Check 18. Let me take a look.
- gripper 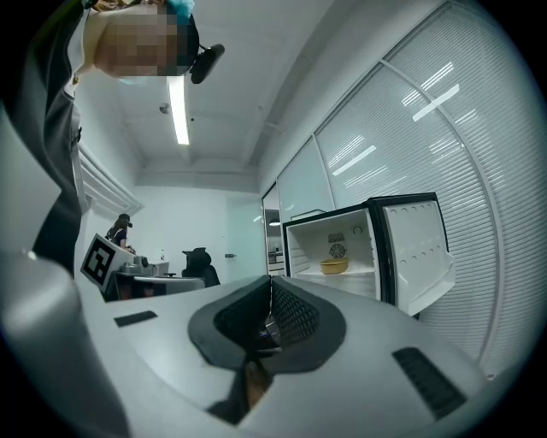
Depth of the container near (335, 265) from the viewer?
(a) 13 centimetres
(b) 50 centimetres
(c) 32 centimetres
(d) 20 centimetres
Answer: b
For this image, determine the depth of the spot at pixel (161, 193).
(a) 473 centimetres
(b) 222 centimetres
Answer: b
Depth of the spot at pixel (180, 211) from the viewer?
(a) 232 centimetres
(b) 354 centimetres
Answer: a
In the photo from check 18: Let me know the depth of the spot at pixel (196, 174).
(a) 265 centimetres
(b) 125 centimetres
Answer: a
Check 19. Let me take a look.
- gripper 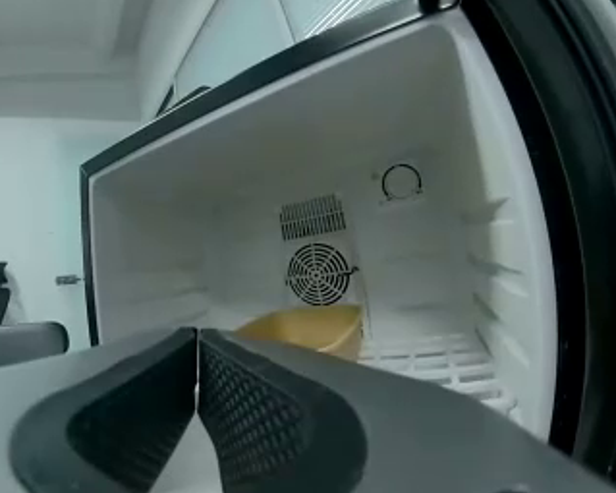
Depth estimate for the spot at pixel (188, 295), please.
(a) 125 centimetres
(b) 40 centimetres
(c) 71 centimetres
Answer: b
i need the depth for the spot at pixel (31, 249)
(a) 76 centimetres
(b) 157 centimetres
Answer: b
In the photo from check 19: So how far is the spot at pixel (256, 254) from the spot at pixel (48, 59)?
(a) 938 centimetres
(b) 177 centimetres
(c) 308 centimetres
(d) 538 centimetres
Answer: c
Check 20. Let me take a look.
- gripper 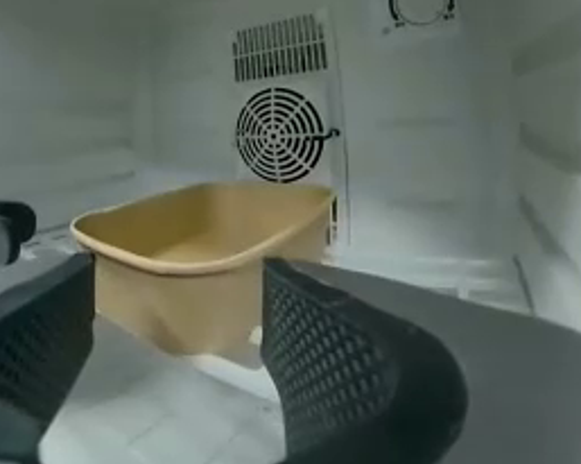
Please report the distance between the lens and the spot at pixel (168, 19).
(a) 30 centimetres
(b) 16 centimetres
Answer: a
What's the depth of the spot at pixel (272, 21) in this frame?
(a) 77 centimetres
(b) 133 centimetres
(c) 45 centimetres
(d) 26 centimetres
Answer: d
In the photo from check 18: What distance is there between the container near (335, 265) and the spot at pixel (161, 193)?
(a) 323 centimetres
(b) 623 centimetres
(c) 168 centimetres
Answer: a
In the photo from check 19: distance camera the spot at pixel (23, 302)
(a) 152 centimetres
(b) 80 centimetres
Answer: a
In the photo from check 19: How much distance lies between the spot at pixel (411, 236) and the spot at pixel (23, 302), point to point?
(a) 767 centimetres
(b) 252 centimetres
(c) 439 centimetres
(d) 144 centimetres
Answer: b
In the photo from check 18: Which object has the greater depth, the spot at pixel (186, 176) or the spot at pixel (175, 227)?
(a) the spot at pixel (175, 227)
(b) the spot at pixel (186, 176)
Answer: b
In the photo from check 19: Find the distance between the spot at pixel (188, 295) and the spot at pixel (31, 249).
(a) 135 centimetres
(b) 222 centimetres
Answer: b
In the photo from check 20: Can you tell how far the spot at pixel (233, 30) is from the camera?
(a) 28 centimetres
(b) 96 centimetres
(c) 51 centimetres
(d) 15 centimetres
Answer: a
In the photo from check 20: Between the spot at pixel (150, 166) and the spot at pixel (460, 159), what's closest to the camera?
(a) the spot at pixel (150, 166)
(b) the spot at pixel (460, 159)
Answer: b
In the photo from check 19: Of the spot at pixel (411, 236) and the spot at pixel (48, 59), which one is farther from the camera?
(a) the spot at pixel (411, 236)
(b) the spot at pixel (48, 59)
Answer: b
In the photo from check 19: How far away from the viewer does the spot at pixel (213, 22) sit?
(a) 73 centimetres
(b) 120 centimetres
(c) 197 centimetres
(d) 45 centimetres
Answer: b
